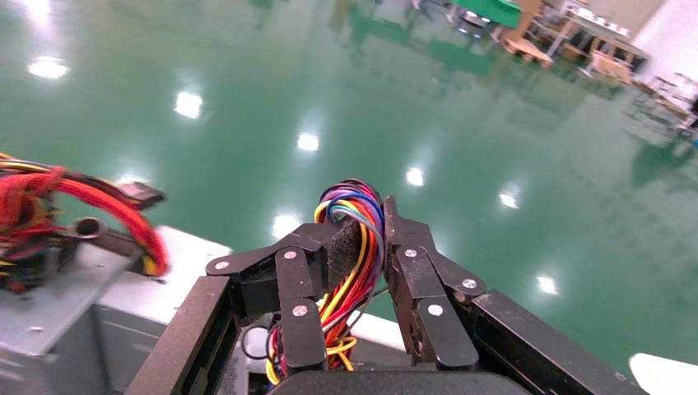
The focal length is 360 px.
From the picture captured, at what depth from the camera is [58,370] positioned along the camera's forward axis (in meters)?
0.248

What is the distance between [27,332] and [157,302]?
0.248ft

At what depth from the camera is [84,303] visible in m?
0.253

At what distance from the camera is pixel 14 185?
0.213 m

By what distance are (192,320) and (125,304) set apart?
0.226 m

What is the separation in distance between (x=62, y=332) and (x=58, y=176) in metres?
0.104

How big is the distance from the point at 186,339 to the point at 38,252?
0.760ft

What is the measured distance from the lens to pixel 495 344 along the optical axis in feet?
0.294

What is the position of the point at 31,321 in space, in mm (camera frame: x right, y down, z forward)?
(-211, 79, 235)

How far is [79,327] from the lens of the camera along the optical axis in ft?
0.824

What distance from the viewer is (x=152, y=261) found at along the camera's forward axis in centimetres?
28.2

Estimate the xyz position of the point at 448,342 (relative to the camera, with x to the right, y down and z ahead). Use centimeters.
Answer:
(2.2, 3.2, 8.0)

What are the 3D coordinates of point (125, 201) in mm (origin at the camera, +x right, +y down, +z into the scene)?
(-160, 0, 253)

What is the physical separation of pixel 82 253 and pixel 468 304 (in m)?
0.300

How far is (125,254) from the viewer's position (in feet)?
0.949

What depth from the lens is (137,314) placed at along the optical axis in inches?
10.45

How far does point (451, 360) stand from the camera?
0.076 meters
